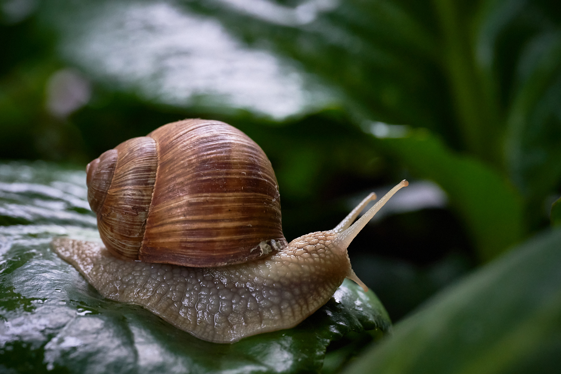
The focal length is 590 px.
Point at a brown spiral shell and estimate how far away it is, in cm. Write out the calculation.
Position in the image: (187, 196)
Edges: (88, 189), (280, 204)
Span in pixels = √((280 - 88)² + (204 - 189)²) = 193 px
True span ≈ 3.8 cm
Depth = focal length × true span / span in pixels = 590 × 3.8 / 193 = 11.6 cm
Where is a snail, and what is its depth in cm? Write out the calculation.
Position in the image: (206, 233)
Edges: (88, 192), (365, 290)
Span in pixels = √((365 - 88)² + (290 - 192)²) = 294 px
True span ≈ 5.8 cm
Depth = focal length × true span / span in pixels = 590 × 5.8 / 294 = 11.6 cm
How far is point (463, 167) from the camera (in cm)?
15.1
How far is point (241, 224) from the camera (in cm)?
11.4
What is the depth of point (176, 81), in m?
0.164
